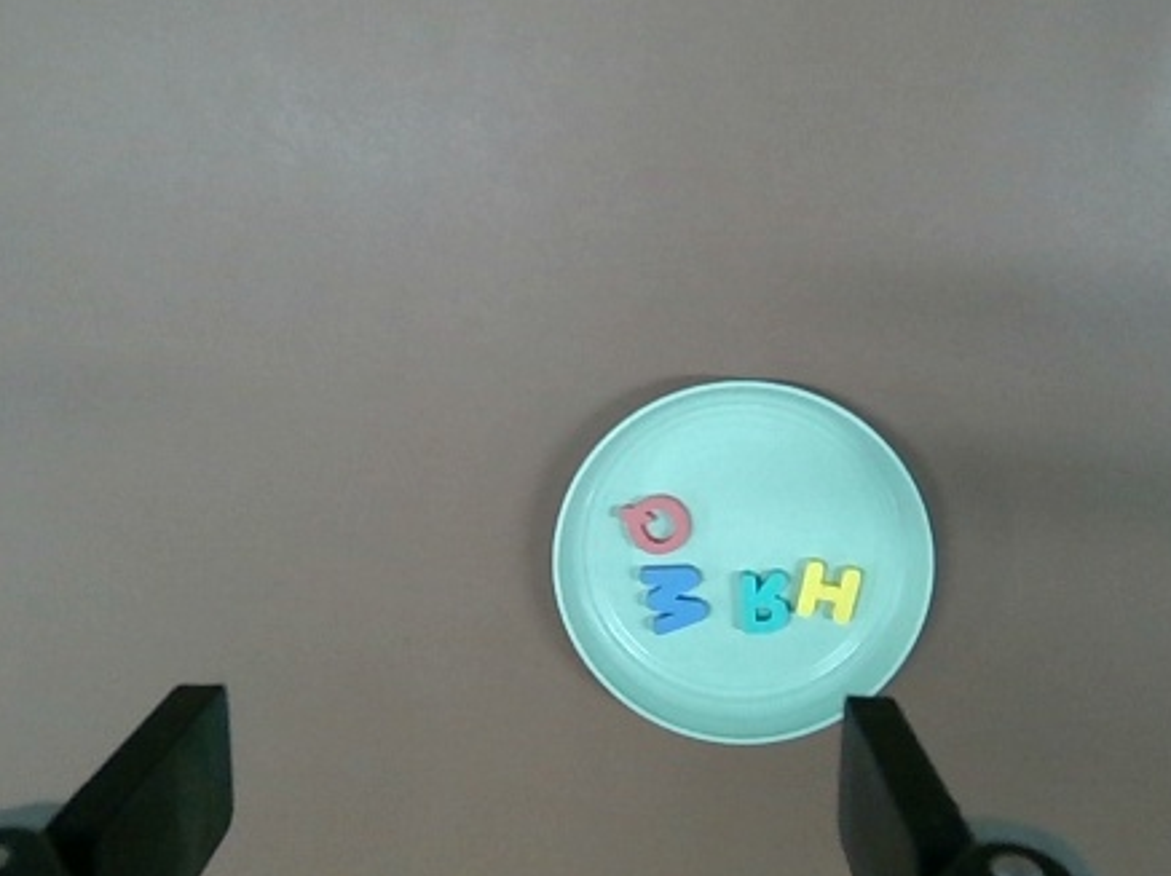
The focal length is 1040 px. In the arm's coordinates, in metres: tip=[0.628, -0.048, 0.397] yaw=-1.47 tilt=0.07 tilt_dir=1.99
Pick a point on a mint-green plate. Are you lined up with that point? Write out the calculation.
Mint-green plate: pixel (783, 478)
Going straight down, the gripper lands at: (636, 386)
Gap right in the image ≈ 0.079 m
Gap up in the image ≈ -0.050 m
Image right, in the arm's axes = (cos(yaw), sin(yaw)) = (cos(-1.47), sin(-1.47)) = (0.101, -0.995)
Image up, in the arm's axes = (-sin(yaw), cos(yaw)) = (0.995, 0.101)
Move = gap right × image right + gap up × image up = 0.079 × (0.101, -0.995) + (-0.050) × (0.995, 0.101) = (-0.042, -0.084) m
Goal = tip + move = (0.628, -0.048) + (-0.042, -0.084) = (0.586, -0.132) m
Distance to move = √((-0.042)² + (-0.084)²) = 0.094 m
Lined up (within 0.02 m)? 0.094 ≥ 0.02, so no
